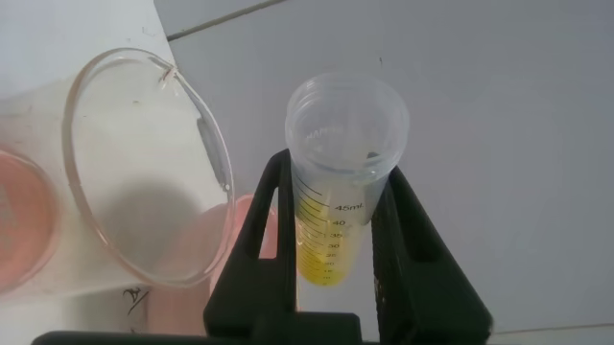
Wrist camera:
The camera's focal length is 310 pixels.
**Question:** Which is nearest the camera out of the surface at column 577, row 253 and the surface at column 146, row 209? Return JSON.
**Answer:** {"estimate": "surface at column 146, row 209"}

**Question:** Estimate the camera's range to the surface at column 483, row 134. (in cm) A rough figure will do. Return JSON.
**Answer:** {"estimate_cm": 29}

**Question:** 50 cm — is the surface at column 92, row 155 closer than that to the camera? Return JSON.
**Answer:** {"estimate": true}

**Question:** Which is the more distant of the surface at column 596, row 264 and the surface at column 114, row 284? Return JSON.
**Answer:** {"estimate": "surface at column 596, row 264"}

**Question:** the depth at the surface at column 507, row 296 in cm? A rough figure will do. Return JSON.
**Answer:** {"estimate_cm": 34}

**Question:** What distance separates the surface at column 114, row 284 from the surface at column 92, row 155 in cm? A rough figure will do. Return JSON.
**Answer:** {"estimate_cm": 8}

